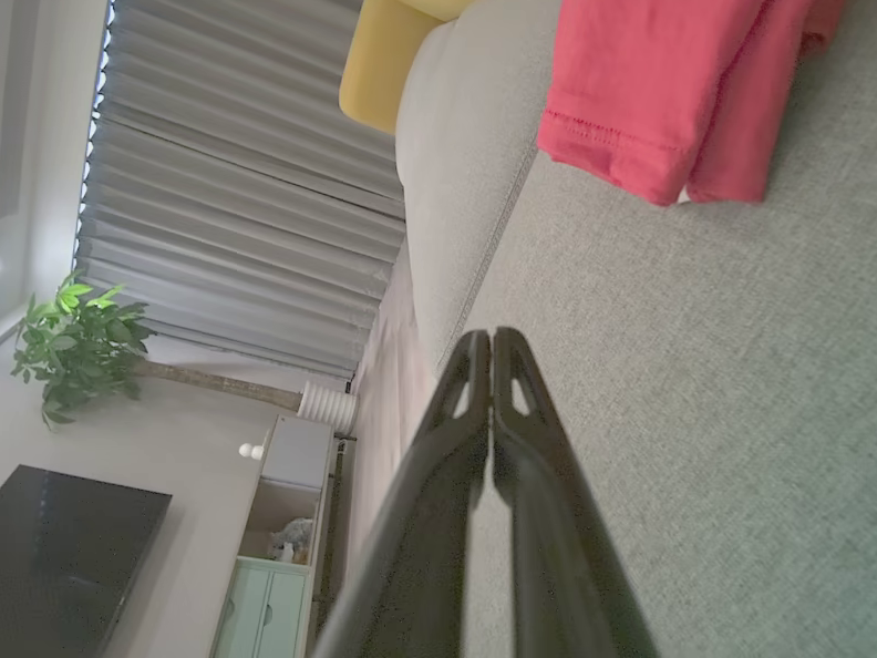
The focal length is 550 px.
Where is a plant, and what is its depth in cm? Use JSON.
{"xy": [70, 341], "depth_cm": 279.6}
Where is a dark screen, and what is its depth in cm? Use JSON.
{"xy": [32, 569], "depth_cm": 214.8}
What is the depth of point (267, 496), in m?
2.747
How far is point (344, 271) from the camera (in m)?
3.893
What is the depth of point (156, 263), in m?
3.689
